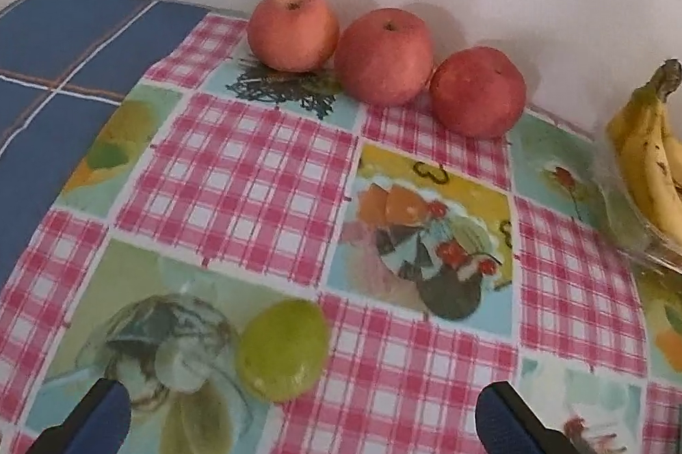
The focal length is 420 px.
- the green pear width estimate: 0.04 m
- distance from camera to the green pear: 0.17 m
